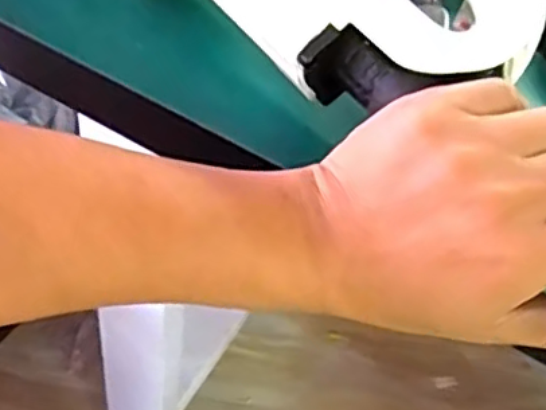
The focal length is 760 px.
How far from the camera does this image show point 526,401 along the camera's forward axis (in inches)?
47.86

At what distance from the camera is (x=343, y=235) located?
0.934ft

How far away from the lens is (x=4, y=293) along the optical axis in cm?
26.4

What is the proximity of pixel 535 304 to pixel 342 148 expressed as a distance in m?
0.095

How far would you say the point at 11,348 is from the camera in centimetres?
111.8

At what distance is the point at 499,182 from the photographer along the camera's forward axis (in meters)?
0.261

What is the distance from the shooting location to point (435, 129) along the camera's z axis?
0.269m

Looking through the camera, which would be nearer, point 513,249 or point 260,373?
point 513,249

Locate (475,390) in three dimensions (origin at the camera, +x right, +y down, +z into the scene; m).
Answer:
(0.325, 0.298, 1.240)

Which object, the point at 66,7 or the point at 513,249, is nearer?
the point at 513,249

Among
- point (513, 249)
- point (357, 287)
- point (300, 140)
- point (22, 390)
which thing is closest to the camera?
point (513, 249)

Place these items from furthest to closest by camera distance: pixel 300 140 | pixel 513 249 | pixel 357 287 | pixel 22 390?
pixel 22 390, pixel 300 140, pixel 357 287, pixel 513 249

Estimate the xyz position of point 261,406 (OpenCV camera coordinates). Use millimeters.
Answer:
(-18, 301, 1144)

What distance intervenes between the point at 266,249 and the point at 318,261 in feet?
0.065

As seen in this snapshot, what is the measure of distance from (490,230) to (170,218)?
4.43 inches

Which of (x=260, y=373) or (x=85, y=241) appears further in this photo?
(x=260, y=373)

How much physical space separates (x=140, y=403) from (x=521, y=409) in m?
0.662

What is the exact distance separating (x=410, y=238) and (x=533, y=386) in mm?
1039

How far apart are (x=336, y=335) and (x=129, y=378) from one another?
49.0 cm

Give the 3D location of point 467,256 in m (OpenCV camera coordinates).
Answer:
(0.067, 0.017, 0.263)

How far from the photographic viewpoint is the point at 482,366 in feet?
4.029

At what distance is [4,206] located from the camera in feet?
0.815

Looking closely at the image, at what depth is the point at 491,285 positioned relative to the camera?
10.35 inches
